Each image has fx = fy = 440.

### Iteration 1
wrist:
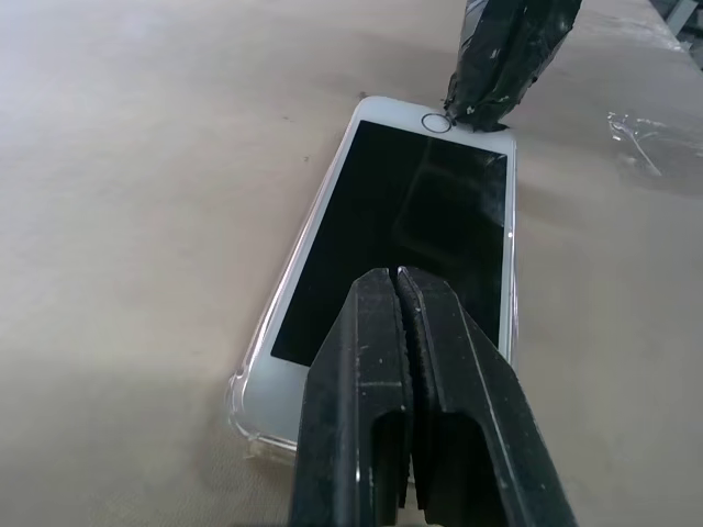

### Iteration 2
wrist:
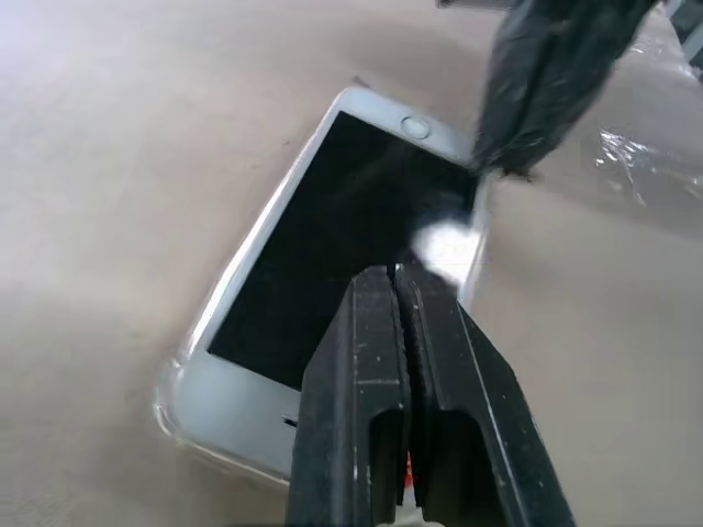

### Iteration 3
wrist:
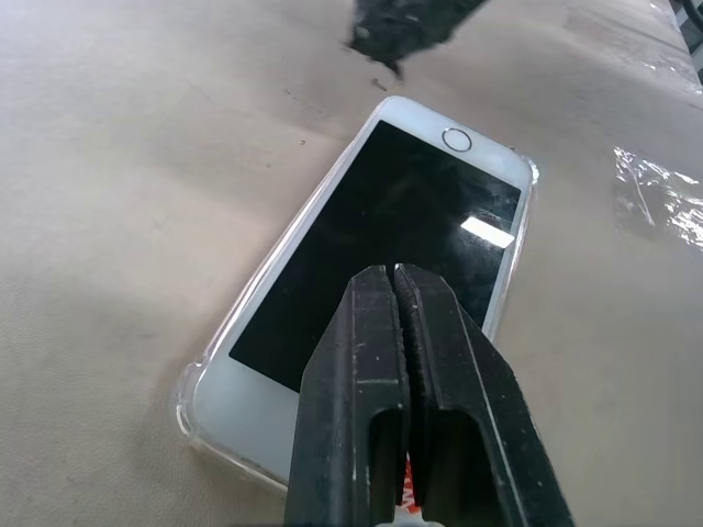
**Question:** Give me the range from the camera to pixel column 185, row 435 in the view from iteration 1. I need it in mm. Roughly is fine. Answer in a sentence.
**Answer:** From the lens, pixel column 185, row 435 in the view from iteration 1 is about 90 mm away.

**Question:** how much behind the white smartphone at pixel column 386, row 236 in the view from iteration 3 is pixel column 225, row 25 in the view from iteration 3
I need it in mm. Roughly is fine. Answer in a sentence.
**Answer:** Compared with the white smartphone at pixel column 386, row 236 in the view from iteration 3, pixel column 225, row 25 in the view from iteration 3 is farther from the lens by 35 mm.

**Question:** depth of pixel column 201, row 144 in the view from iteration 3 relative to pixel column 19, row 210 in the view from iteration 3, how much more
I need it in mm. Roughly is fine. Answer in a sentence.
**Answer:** From the viewpoint, pixel column 201, row 144 in the view from iteration 3 is farther than pixel column 19, row 210 in the view from iteration 3 by approximately 23 mm.

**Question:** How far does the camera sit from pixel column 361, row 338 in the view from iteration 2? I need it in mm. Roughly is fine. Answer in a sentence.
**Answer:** Pixel column 361, row 338 in the view from iteration 2 is at a depth of 66 mm.

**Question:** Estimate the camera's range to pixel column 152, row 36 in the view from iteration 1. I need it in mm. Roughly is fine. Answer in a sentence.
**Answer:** The estimated depth of pixel column 152, row 36 in the view from iteration 1 from the camera is 183 mm.

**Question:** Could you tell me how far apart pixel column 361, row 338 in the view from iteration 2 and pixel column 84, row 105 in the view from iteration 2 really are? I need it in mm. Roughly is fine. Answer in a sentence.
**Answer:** Pixel column 84, row 105 in the view from iteration 2 lies at a distance from pixel column 361, row 338 in the view from iteration 2 of about 123 mm.

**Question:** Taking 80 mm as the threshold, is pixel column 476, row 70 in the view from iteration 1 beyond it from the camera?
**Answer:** yes

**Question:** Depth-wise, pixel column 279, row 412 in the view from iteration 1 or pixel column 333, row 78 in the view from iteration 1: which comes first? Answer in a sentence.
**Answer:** Depth-wise, of pixel column 279, row 412 in the view from iteration 1 and pixel column 333, row 78 in the view from iteration 1, the nearer is pixel column 279, row 412 in the view from iteration 1.

